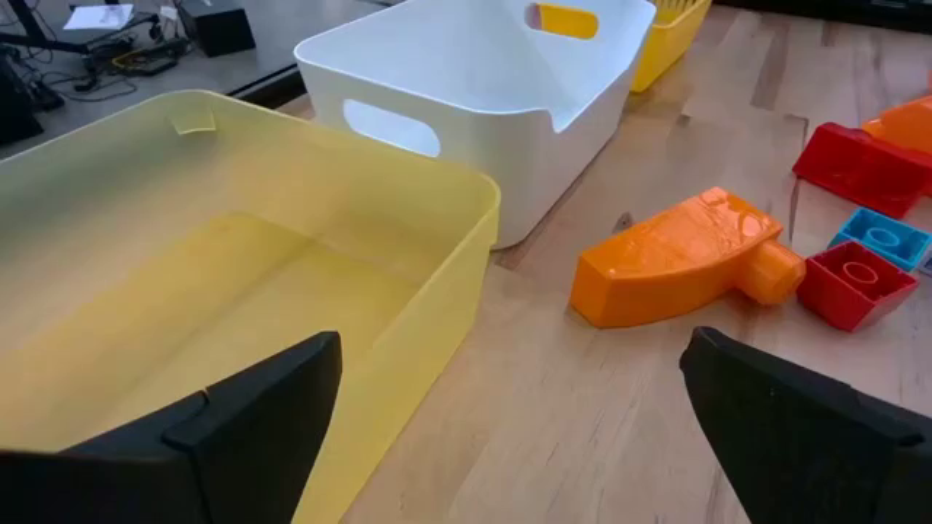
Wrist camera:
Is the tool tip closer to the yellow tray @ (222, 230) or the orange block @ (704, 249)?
the orange block

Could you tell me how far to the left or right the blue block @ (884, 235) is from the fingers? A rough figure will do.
right: 187 mm

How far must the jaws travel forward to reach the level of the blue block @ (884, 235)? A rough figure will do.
approx. 118 mm

